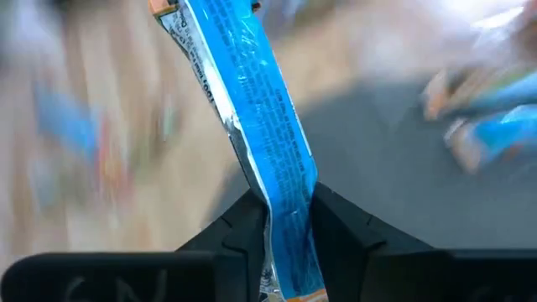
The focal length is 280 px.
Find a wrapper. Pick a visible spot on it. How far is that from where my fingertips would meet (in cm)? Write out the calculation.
Where the fingertips would meet: at (293, 196), depth ≈ 10.9 cm
Wrapper: at (489, 137), depth ≈ 19.8 cm
Ahead = object depth − fingertip depth = 19.8 − 10.9 = 8.9 cm
Right of the fingertips ≈ 15.2 cm
Down from the fingertips ≈ -2.7 cm
Total distance = √(ahead² + right² + down²) = √(8.9² + 15.2² + (-2.7)²) = 17.8 cm
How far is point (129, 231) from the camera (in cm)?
26.0
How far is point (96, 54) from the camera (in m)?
0.373
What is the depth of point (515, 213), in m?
0.196
